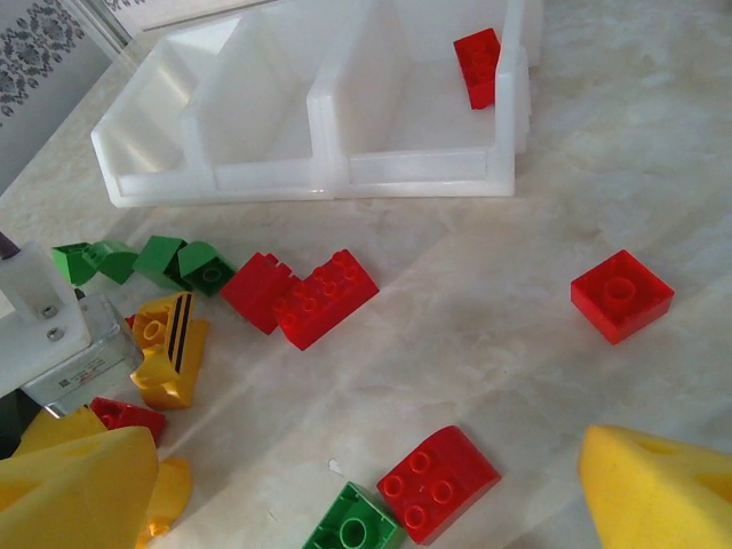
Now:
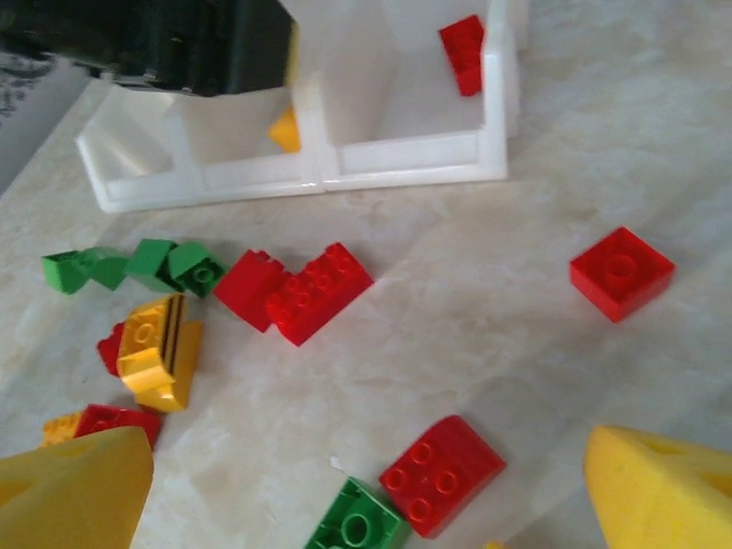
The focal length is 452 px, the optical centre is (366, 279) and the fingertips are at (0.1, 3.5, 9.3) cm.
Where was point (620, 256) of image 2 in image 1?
[620, 279]
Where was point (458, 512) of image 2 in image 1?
[452, 521]
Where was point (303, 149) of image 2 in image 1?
[315, 156]
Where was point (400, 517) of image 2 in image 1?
[396, 523]
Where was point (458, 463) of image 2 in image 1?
[454, 473]
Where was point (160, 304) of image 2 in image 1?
[169, 303]
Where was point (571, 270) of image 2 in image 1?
[572, 290]
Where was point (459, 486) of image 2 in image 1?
[454, 496]
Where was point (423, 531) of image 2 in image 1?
[418, 537]
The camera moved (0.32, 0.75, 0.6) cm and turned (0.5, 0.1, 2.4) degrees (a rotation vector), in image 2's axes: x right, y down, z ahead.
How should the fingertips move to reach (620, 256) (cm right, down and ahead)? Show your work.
In image 1: (620, 279)
Lens distortion: small
Without the rotation = (620, 279) rotated by (-0.5, -0.1, -2.4) degrees = (619, 272)
Shift in y = 272 − 256 = 16 px
Pixels from centre = 272 − 279 = -7 px
Depth = (focal length × move down − pixels from centre × move ahead) / shift = (452 × 0.75 − (-7) × 0.6) / 16 = (339 − (-4.2)) / 16 = 343.2 / 16 = 21.4 cm
Right of the camera ≈ 12.2 cm
Down from the camera ≈ -1.1 cm
Offset = (right, down, depth) − fingertips = (12.2, -1.1, 21.4) − (0.1, 3.5, 9.3) = (12.1, -4.6, 12.1) cm
Between the fingers? no
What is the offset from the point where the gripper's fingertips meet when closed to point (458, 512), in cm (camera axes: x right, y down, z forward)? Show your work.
In image 1: (452, 521)
Lens distortion: small
Without the rotation = (452, 521) rotated by (-0.5, -0.1, -2.4) degrees = (462, 522)
Shift in y = 522 − 512 = 10 px
Pixels from centre = 522 − 279 = 243 px
Depth = (focal length × move down − pixels from centre × move ahead) / shift = (452 × 0.75 − 243 × 0.6) / 10 = (339 − 145.8) / 10 = 193.2 / 10 = 19.3 cm
Right of the camera ≈ 4.0 cm
Down from the camera ≈ 10.1 cm
Offset = (right, down, depth) − fingertips = (4.0, 10.1, 19.3) − (0.1, 3.5, 9.3) = (3.9, 6.6, 10.0) cm
Between the fingers? no
